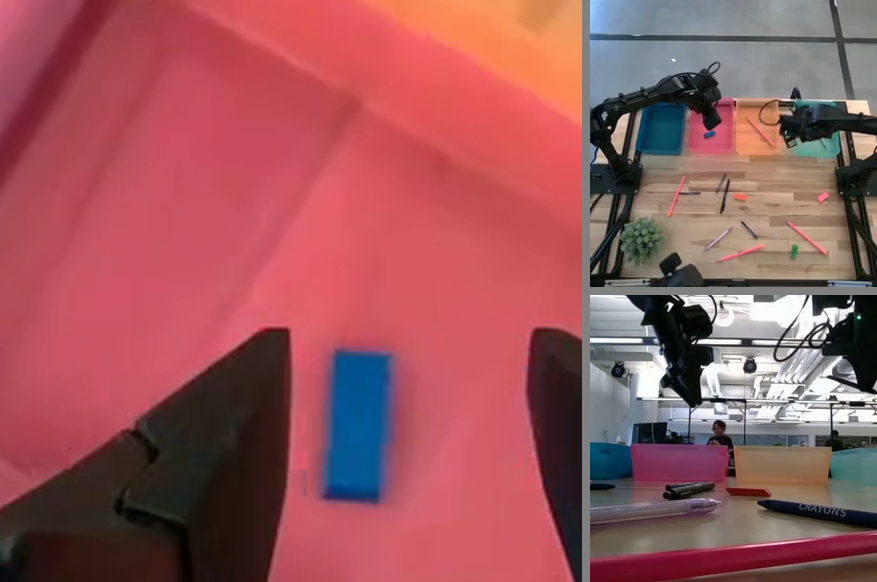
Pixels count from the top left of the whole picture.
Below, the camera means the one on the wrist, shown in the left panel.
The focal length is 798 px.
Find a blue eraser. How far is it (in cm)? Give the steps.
Pixel: (357, 425)
Opposite edges: (354, 502), (363, 353)
Apparent size = sqrt((363 - 354)^2 + (502 - 353)^2) = 149 px
Actual size: about 4.8 cm
Distance = focal length * actual size / apparent size = 798 * 4.8 / 149 = 25.7 cm
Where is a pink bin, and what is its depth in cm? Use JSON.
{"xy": [175, 197], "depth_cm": 27.5}
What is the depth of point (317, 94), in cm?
27.9
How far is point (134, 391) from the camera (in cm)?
26.9
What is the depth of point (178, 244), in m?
0.274
